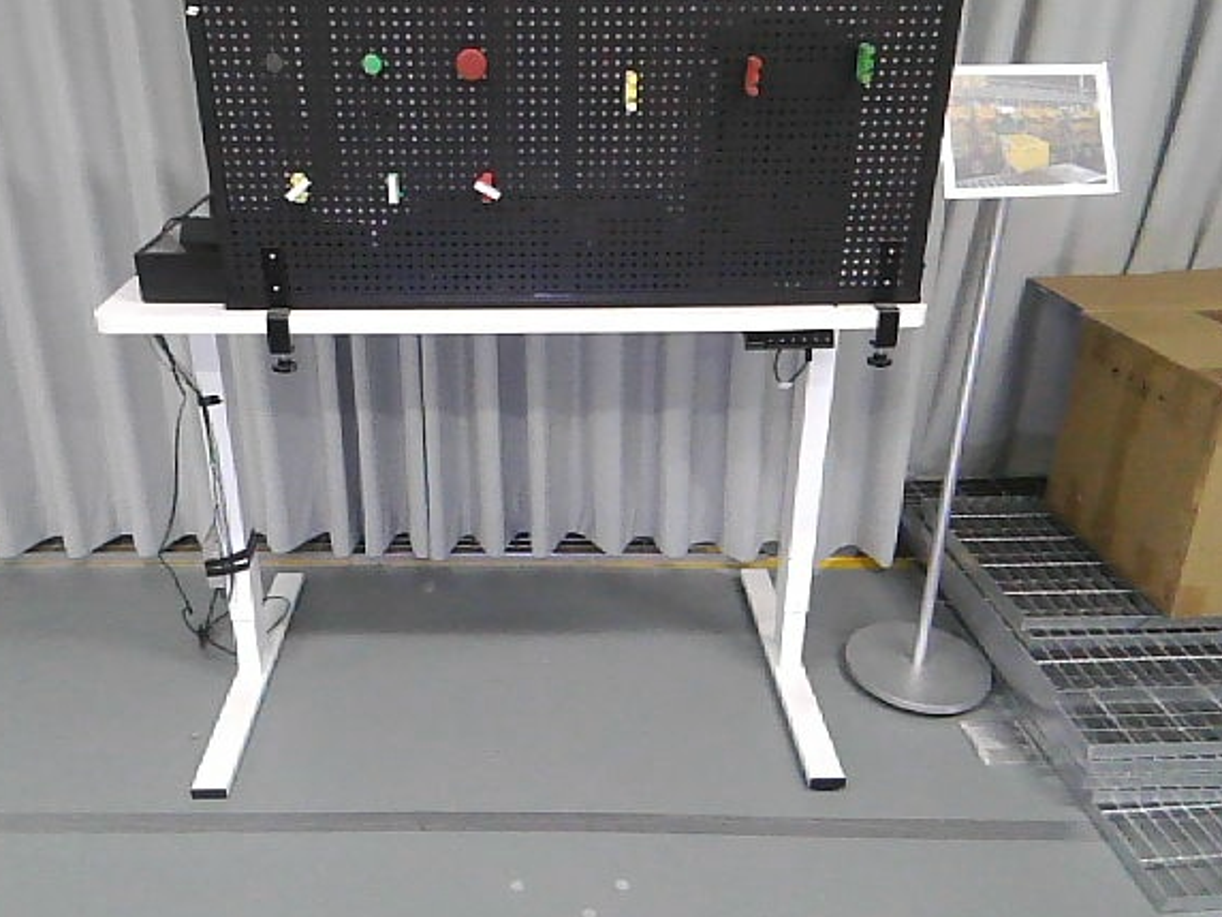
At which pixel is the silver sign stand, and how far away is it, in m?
(1011, 129), 1.637 m
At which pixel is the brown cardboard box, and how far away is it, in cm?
(1131, 372), 194.7 cm
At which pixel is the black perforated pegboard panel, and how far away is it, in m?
(415, 135), 1.412 m
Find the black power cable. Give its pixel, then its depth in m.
(236, 552), 1.954 m
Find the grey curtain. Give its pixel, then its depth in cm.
(26, 120), 212.0 cm
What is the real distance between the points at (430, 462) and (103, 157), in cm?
91.7
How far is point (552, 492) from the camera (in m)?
2.368
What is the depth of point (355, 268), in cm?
146.9
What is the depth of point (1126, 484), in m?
1.959
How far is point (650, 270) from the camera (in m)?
1.501
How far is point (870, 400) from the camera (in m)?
2.328
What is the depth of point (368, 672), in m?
2.134
